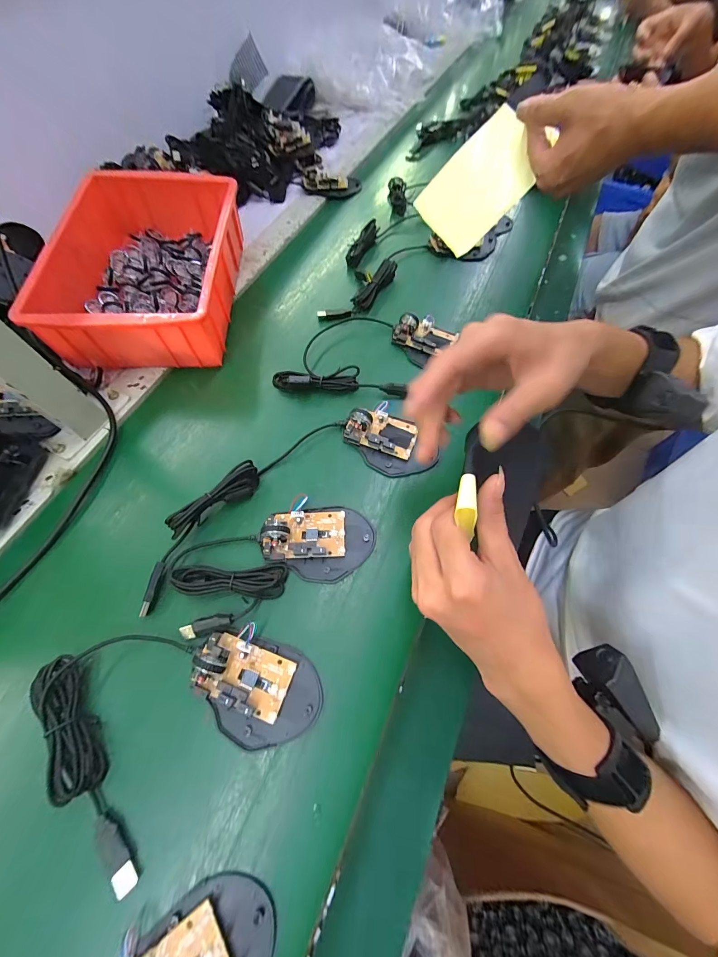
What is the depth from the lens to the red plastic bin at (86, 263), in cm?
44.6
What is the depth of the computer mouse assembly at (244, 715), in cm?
26.1
